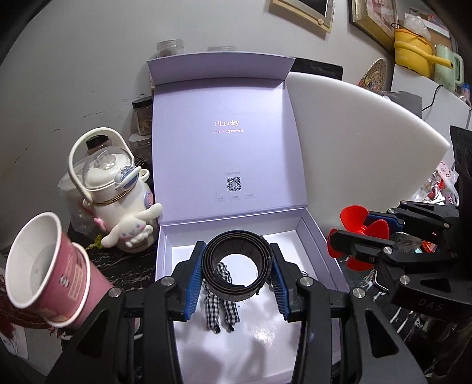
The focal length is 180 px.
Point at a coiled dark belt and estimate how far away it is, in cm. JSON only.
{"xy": [250, 244], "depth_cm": 11.3}
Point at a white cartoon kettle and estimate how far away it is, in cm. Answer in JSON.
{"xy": [114, 190], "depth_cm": 17.9}
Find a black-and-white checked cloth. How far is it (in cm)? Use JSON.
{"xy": [212, 302], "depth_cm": 19.2}
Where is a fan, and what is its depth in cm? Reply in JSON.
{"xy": [353, 216], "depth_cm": 12.5}
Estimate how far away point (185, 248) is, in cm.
27.2
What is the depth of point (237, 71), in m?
0.237
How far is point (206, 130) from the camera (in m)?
0.244
